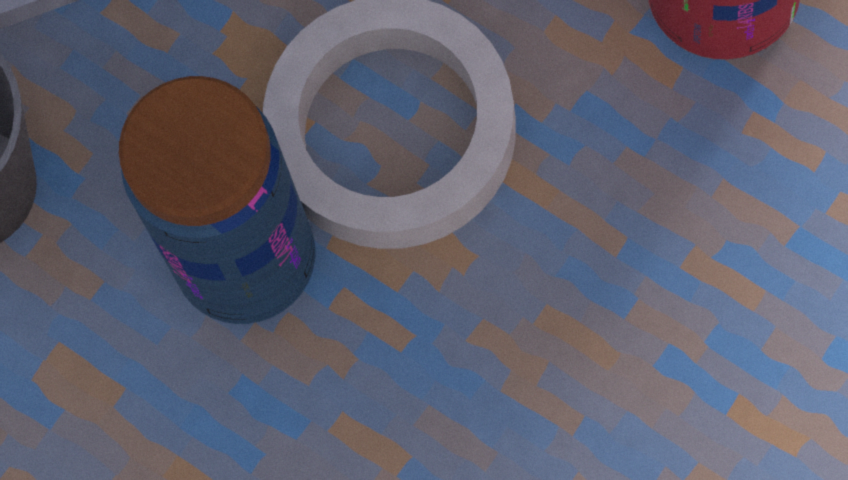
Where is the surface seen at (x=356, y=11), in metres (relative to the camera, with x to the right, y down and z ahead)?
(-0.029, -0.098, 1.168)

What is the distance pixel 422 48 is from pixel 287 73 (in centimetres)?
6.1

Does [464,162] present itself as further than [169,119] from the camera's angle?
Yes

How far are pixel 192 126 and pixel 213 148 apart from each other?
0.040 ft

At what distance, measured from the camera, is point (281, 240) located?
1.082 meters

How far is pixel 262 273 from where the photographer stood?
3.589 ft

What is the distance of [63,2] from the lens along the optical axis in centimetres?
120.2

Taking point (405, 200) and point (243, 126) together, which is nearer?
point (243, 126)

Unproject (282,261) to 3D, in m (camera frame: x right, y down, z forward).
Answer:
(-0.057, 0.009, 1.100)

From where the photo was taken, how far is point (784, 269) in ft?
3.752

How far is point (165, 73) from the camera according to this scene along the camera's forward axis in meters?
1.192

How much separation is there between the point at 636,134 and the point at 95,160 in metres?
0.234

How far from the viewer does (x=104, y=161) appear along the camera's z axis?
1.181m

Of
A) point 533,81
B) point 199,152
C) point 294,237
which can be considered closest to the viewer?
point 199,152

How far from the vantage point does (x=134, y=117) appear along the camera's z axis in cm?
102.9

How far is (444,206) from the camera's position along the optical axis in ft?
3.734

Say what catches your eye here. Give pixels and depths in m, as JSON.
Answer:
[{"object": "jar", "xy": [217, 199], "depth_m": 1.016}]

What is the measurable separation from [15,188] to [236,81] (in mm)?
116
